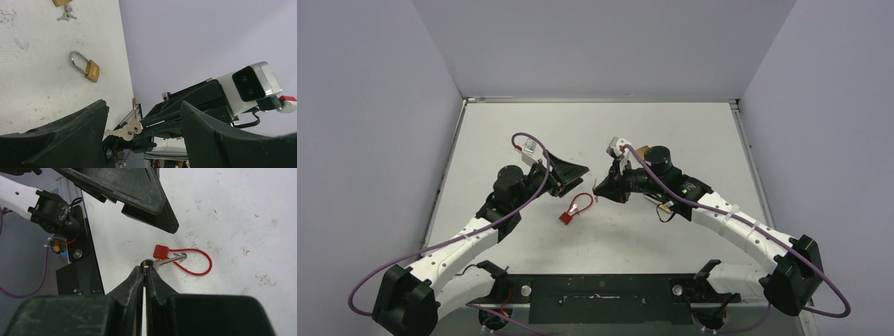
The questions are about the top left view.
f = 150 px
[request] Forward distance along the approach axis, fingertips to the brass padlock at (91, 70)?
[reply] 23 cm
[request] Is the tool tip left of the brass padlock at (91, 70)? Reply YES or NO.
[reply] NO
